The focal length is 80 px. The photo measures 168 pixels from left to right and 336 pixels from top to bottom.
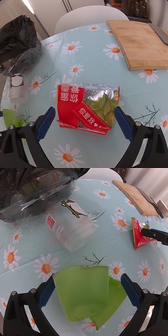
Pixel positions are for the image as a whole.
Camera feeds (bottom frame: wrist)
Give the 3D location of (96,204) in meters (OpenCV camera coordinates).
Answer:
(0.034, -0.139, 0.204)

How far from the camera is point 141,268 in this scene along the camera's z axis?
0.561ft

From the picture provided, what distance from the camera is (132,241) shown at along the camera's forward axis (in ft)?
0.617

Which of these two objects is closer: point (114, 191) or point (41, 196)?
point (41, 196)

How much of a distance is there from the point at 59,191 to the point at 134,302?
0.194 m

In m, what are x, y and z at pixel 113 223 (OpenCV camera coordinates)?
(0.077, -0.077, 0.193)

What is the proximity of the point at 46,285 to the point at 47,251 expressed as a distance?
85mm

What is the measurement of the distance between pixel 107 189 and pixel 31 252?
1.159 feet

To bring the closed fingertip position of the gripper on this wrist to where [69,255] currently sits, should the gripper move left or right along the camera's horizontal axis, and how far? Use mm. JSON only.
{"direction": "left", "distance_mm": 36}

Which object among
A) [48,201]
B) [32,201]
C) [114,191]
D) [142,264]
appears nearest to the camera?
[32,201]

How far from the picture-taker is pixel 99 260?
159 mm

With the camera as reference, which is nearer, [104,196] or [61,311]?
[61,311]

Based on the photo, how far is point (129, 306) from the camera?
13.9 centimetres

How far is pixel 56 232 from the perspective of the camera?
0.373 feet

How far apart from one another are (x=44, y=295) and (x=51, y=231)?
0.132 metres

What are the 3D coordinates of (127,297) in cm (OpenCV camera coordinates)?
(10.1, 10.9, 14.4)

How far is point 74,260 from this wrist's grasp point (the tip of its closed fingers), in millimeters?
39

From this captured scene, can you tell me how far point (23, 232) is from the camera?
149 millimetres

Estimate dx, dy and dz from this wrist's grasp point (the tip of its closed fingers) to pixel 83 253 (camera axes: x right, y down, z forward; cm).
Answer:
(-1.0, -3.1, 2.7)

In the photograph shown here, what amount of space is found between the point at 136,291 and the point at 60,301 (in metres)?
0.131

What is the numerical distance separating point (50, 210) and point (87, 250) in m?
0.103

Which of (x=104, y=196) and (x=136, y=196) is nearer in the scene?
(x=104, y=196)

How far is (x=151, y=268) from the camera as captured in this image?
17.7 cm

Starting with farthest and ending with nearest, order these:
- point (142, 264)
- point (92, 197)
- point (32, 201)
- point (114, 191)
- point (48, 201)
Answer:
point (114, 191) → point (92, 197) → point (142, 264) → point (48, 201) → point (32, 201)

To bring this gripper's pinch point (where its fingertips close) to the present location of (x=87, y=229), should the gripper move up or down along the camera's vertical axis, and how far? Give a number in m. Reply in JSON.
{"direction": "up", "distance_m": 0.066}

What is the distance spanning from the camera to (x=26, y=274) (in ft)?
0.417

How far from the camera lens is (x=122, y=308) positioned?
0.135m
